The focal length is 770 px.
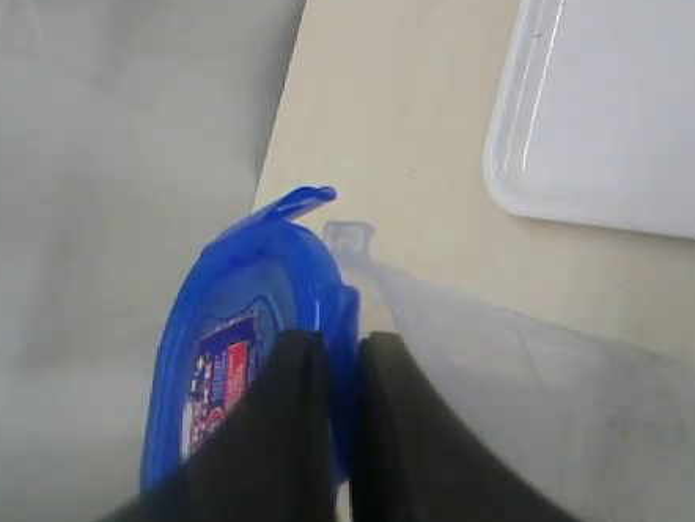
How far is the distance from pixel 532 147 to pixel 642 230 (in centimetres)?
7.2

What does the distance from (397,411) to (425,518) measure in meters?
0.024

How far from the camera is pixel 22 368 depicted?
48.3 cm

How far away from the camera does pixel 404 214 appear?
1.347 ft

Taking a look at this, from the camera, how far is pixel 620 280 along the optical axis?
11.87 inches

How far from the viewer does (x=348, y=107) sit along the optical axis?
0.471 metres

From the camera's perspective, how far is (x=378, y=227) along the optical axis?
42.6cm

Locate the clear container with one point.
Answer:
(590, 420)

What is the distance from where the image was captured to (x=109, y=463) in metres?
0.525

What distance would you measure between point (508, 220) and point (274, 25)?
10.59 inches

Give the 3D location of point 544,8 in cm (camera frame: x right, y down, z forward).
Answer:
(9.1, -11.7, 35.4)

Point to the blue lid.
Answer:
(228, 334)

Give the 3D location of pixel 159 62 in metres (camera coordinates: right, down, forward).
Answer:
(-0.122, -0.129, 0.498)

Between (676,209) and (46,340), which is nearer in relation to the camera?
(676,209)

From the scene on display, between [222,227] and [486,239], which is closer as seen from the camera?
[486,239]

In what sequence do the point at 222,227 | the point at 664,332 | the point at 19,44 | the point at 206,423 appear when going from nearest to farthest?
the point at 206,423
the point at 664,332
the point at 19,44
the point at 222,227

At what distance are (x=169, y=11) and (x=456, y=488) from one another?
0.477m

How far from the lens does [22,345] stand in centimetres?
48.1

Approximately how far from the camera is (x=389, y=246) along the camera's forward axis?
0.417 meters
